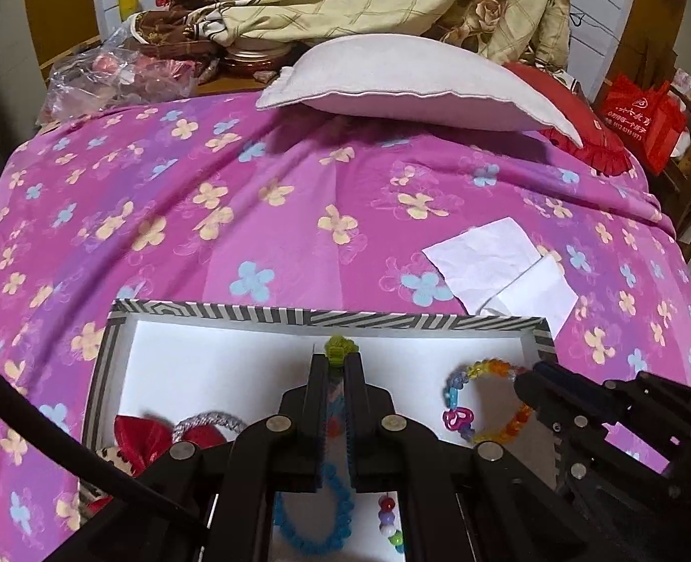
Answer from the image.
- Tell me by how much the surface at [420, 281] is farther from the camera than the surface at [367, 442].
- 0.184 m
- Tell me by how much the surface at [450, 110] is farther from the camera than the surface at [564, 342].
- 0.067 m
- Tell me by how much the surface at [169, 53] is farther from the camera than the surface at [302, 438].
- 0.361 m
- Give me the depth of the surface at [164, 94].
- 0.456 m
